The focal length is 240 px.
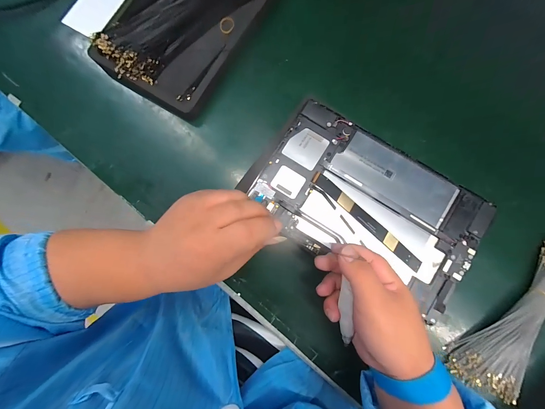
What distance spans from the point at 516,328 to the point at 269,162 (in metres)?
0.320

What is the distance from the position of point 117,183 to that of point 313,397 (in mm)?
346

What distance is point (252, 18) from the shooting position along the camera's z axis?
309 mm

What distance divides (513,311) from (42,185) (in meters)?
1.513

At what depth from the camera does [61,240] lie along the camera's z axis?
0.197 meters

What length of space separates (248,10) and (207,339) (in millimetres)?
401

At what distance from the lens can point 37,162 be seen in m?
1.014

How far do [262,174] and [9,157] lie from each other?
1.436m

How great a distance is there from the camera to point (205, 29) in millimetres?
311

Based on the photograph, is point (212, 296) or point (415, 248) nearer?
point (415, 248)

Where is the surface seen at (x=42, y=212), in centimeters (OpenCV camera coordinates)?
(-101.2, 3.5, 105.9)

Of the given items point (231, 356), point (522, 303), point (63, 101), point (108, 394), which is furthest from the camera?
point (63, 101)

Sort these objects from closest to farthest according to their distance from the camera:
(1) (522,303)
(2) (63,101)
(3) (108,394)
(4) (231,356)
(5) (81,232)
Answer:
1. (3) (108,394)
2. (5) (81,232)
3. (4) (231,356)
4. (1) (522,303)
5. (2) (63,101)

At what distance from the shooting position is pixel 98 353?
204 millimetres

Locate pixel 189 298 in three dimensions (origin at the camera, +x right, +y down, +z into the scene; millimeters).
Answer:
(-110, 124, 318)

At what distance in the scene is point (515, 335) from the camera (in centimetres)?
25.8

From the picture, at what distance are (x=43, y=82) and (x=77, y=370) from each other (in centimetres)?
34.0

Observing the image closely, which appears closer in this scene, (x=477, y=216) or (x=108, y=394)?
(x=108, y=394)

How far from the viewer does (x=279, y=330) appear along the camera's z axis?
0.918 ft

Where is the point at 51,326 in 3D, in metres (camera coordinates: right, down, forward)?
(-0.175, 0.096, 0.190)

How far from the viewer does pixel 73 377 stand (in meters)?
0.175

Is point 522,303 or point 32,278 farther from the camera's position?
point 522,303

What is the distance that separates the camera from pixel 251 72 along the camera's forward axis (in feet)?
1.045
